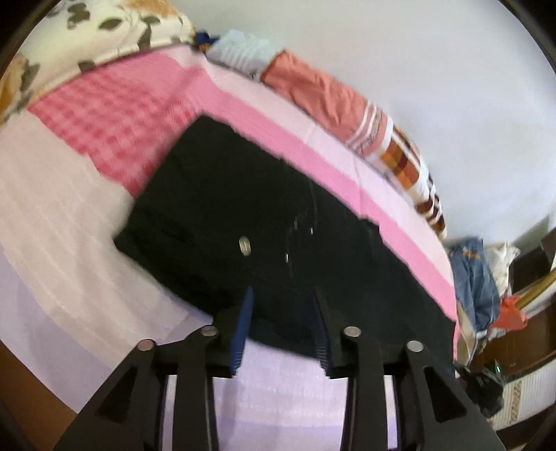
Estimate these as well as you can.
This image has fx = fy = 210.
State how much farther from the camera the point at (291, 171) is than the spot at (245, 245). Looks like 4.5 cm.
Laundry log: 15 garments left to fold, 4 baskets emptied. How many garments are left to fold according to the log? The log says 15 garments are left to fold.
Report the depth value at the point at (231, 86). Estimated at 35.5 cm.
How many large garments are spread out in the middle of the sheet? There is one garment spread out there.
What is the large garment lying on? A pink and white sheet
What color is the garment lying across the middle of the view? Black
